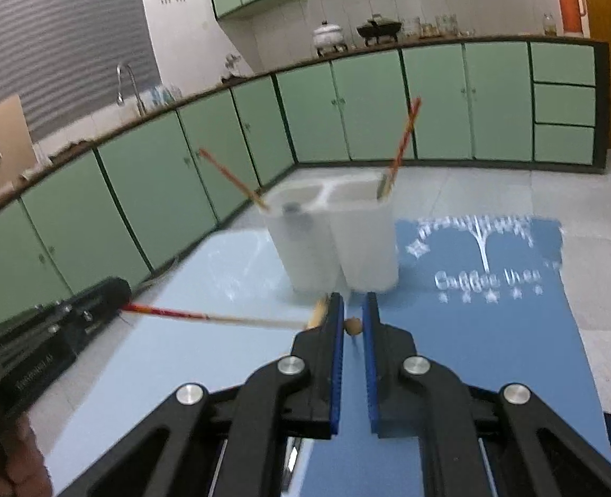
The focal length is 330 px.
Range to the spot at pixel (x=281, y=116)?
7.2 feet
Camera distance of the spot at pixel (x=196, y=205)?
5.6 feet
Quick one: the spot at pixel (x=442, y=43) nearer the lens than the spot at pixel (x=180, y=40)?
yes
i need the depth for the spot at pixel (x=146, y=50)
5.7 feet
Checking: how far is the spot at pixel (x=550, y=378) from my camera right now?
0.7 feet
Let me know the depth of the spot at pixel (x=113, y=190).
4.3 feet
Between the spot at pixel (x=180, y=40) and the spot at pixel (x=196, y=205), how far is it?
4.4 feet
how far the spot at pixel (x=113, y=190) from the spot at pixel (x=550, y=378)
5.3 feet
